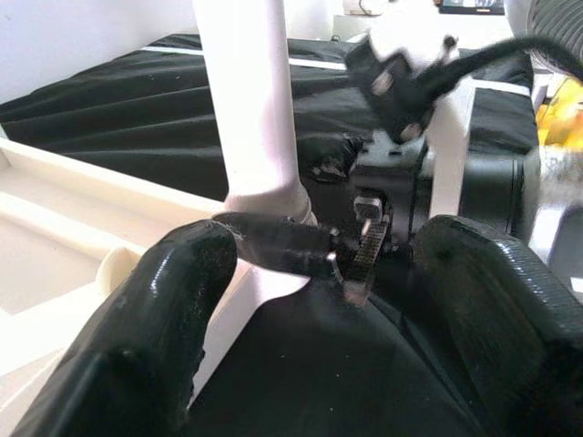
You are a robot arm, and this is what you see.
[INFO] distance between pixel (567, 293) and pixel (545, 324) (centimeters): 0.8
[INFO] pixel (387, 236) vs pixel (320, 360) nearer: pixel (387, 236)
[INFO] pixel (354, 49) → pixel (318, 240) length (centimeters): 7.1
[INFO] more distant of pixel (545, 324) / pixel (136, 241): pixel (136, 241)
